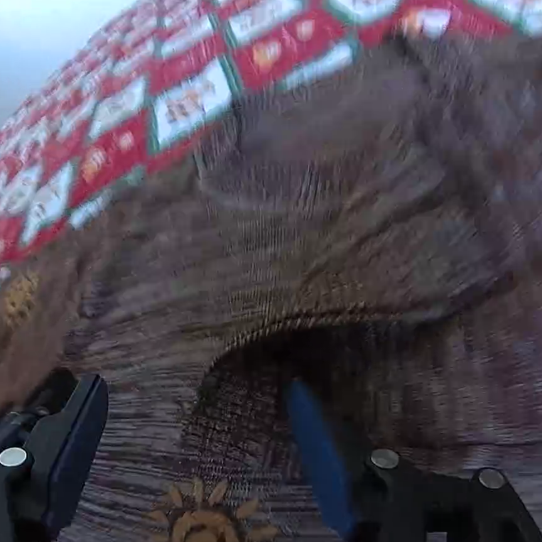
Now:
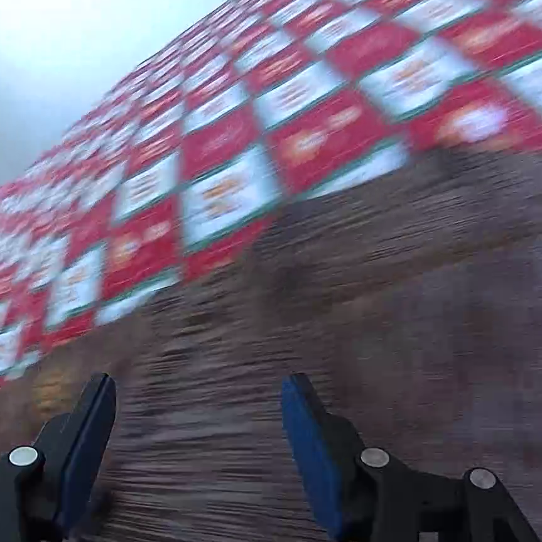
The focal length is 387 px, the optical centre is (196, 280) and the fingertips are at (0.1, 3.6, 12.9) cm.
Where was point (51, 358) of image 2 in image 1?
[20, 271]
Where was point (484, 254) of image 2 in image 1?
[433, 116]
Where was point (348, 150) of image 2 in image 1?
[308, 53]
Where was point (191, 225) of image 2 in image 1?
[155, 131]
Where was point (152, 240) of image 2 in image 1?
[118, 150]
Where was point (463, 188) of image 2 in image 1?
[413, 66]
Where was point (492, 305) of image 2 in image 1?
[441, 154]
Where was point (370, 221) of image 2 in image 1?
[321, 101]
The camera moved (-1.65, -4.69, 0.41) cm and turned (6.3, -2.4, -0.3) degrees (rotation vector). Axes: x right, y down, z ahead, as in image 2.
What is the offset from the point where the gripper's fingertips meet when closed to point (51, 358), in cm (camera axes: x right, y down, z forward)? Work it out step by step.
In image 1: (20, 271)
Lens distortion: too large to triangulate
Depth: about 35.0 cm
Right of the camera: about -14.0 cm
Down from the camera: about 7.6 cm
Offset = (right, down, depth) - fingertips = (-14.0, 7.6, 35.0) - (0.1, 3.6, 12.9) = (-14.1, 4.0, 22.1) cm
Would closing now pinch that exact spot? no
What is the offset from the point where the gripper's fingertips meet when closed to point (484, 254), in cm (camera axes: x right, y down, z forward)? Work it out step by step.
In image 1: (433, 116)
Lens distortion: too large to triangulate
Depth: about 13.6 cm
Right of the camera: about 12.8 cm
Down from the camera: about -1.1 cm
Offset = (right, down, depth) - fingertips = (12.8, -1.1, 13.6) - (0.1, 3.6, 12.9) = (12.7, -4.7, 0.7) cm
Would closing now pinch that exact spot? no
